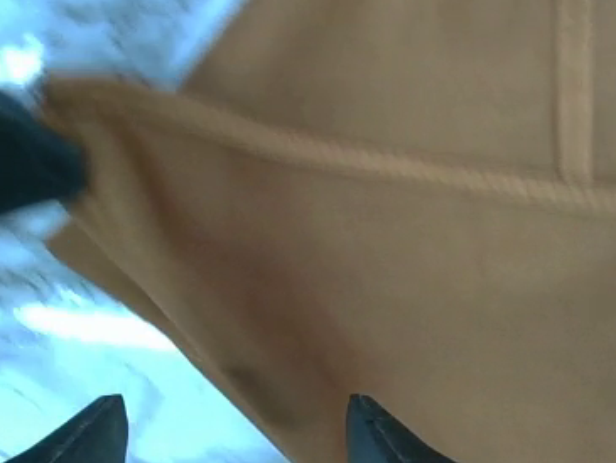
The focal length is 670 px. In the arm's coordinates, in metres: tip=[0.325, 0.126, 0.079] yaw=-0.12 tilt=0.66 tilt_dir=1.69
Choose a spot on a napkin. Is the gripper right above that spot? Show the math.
Napkin: pixel (493, 271)
Where the gripper would land: (277, 341)
Offset right in the image ≈ 0.064 m
Offset up in the image ≈ 0.023 m
Image right, in the arm's axes = (cos(yaw), sin(yaw)) = (cos(-0.12), sin(-0.12)) = (0.993, -0.120)
Image up, in the arm's axes = (-sin(yaw), cos(yaw)) = (0.120, 0.993)
Move = offset right · image right + offset up · image up = 0.064 · (0.993, -0.120) + 0.023 · (0.120, 0.993) = (0.066, 0.015) m
New position = tip + move = (0.325, 0.126) + (0.066, 0.015) = (0.391, 0.141) m
Distance to move = √(0.066² + 0.015²) = 0.068 m
Lined up (within 0.02 m)? 0.068 ≥ 0.02, so no
